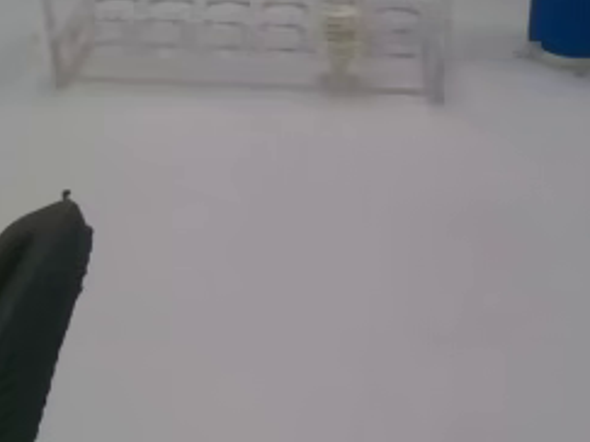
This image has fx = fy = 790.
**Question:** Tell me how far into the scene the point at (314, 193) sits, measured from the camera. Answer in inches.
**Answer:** That's 16 inches.

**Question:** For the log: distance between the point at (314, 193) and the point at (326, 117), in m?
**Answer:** Straight line: 0.08 metres.

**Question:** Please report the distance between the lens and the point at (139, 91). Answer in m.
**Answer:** It's 0.49 metres away.

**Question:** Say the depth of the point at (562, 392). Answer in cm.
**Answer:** 30 centimetres, roughly.

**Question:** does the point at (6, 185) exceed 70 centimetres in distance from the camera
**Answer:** No.

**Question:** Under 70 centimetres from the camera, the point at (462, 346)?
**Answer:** Yes.

